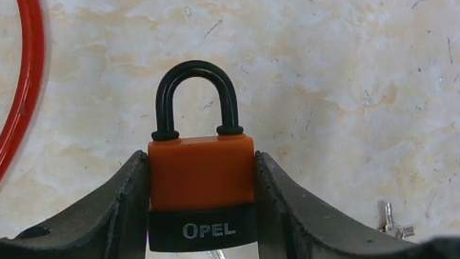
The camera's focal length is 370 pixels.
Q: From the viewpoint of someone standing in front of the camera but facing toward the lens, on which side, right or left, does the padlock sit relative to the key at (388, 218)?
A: right
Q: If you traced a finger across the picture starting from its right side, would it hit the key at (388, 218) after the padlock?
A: no
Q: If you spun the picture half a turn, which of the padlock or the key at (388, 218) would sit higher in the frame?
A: the key
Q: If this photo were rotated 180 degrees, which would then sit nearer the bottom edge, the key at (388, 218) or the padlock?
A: the padlock
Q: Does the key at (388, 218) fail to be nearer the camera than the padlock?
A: yes
